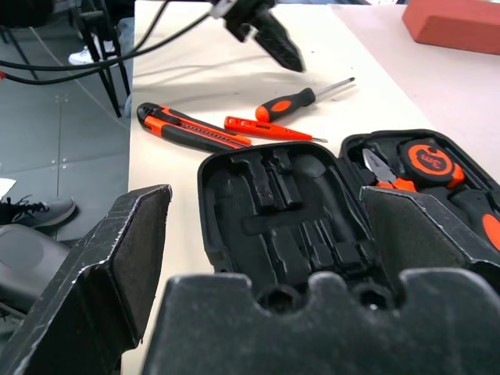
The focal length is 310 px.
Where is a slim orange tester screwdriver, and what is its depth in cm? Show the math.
Position in the image: (240, 125)
Opposite edges: (224, 123), (326, 141)
Size in the image = √((326 - 224)² + (141 - 123)²) = 104 px
True size ≈ 11.8 cm
Depth = focal length × true size / size in the image = 310 × 11.8 / 104 = 35.2 cm
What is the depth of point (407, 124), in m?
0.38
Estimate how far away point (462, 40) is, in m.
0.54
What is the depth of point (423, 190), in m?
0.30
